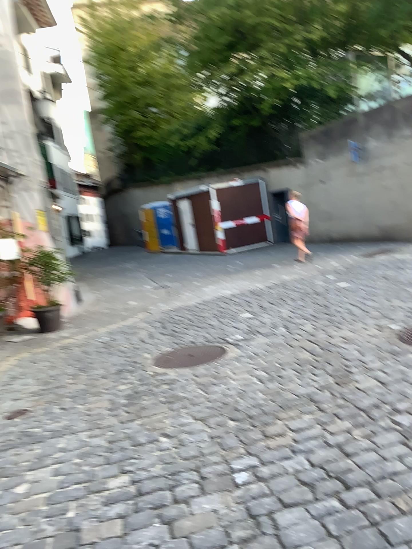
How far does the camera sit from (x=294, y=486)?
6.84 feet

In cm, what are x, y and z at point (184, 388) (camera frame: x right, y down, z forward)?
(-16, 93, 354)

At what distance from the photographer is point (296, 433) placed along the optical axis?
101 inches

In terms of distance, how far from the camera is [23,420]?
11.1ft

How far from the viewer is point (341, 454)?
2279 millimetres

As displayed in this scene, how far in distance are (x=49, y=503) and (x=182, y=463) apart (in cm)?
68

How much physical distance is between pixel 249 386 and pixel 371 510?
1.58 metres

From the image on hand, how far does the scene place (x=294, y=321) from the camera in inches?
195

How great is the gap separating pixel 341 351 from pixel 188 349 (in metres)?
1.50

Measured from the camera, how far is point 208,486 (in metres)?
2.19

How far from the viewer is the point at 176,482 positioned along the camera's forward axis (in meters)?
2.26

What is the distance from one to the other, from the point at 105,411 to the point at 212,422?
2.88 ft

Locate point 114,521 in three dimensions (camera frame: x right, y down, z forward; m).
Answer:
(-0.41, 1.13, 2.04)

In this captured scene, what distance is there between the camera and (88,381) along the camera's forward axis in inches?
160

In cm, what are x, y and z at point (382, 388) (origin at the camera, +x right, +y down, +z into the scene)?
(115, 78, 295)

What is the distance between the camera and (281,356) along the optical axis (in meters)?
3.92
